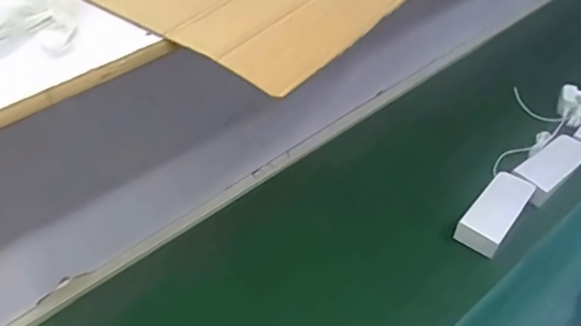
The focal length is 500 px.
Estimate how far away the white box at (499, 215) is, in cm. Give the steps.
Edge pixels: (516, 176), (470, 248)
Real size ≈ 13.6 cm
Size in pixels = √((516 - 470)² + (248 - 176)²) = 85 px
Distance = focal length · real size / size in pixels = 500 · 13.6 / 85 = 80.0 cm
